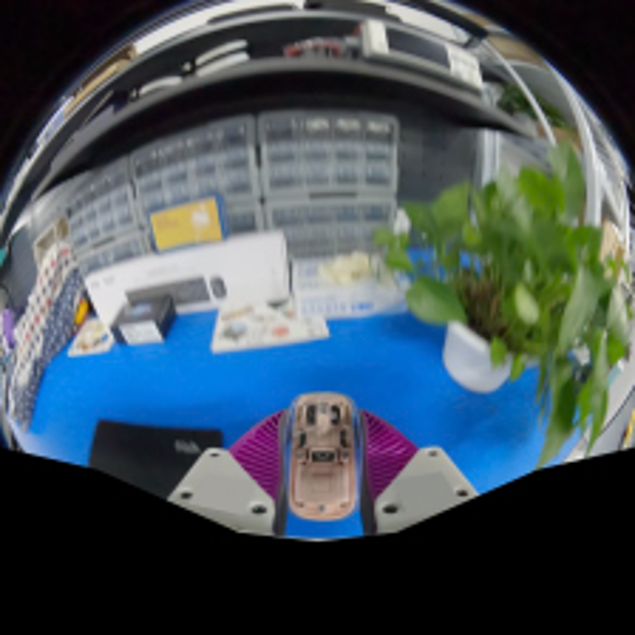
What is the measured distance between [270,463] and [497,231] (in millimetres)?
238

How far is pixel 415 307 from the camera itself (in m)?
0.268

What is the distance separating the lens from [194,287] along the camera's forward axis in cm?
47.1

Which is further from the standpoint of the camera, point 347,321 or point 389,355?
point 347,321

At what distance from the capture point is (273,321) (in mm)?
466

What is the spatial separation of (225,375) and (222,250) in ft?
0.761

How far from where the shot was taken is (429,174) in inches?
23.35

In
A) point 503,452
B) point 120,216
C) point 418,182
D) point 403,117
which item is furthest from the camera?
point 418,182

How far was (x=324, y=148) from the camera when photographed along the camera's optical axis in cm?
40.6

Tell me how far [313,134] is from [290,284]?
0.316 m

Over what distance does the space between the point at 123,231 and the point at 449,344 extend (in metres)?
0.707

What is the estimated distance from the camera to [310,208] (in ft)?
1.581

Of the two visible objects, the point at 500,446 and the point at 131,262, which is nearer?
the point at 500,446

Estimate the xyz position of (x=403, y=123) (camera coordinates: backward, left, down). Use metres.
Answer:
(-0.494, -0.238, -0.536)

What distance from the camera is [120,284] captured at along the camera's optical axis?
0.431 metres

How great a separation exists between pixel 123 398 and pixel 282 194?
49.3 centimetres

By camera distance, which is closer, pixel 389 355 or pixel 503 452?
pixel 503 452

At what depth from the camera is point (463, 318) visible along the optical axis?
0.818 ft

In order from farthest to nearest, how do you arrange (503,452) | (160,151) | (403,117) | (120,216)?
1. (403,117)
2. (120,216)
3. (160,151)
4. (503,452)

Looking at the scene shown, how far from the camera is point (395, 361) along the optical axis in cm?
37.6

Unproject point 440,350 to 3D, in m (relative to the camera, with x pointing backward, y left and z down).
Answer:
(-0.389, -0.212, 0.057)

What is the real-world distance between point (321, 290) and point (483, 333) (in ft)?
0.900

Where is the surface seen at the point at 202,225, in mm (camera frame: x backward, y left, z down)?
(-401, 213, -169)
